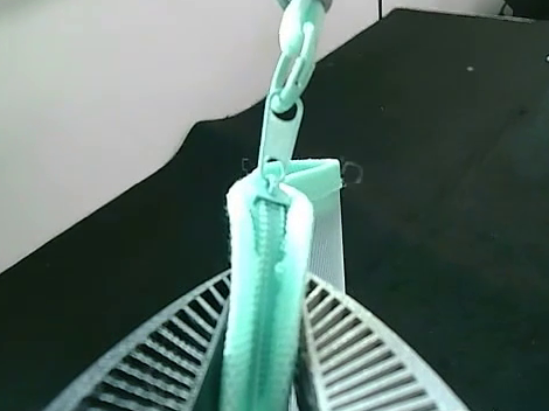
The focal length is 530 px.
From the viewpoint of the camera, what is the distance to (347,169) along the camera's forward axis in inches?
22.44

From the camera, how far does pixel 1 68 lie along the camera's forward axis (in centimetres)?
51.8

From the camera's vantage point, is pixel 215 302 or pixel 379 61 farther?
pixel 379 61

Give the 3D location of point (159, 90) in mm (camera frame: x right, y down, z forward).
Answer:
(-130, -131, 608)

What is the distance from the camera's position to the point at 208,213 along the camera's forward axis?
1.876 feet

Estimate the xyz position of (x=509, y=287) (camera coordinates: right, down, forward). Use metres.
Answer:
(0.181, 0.063, 0.398)

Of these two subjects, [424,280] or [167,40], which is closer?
[424,280]

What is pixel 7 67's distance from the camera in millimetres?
520

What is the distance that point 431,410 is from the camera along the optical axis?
87mm

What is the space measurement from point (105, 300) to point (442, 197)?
0.331 m

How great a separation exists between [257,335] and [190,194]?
1.668ft

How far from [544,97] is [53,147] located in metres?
0.549

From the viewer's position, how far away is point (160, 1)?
561 millimetres

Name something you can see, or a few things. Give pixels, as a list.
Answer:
- zipper slider (275,150)
- pouch (273,225)

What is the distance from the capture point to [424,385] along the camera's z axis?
92 mm

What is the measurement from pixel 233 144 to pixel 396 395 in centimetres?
59.7

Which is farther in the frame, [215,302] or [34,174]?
[34,174]

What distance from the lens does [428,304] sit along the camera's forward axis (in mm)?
402
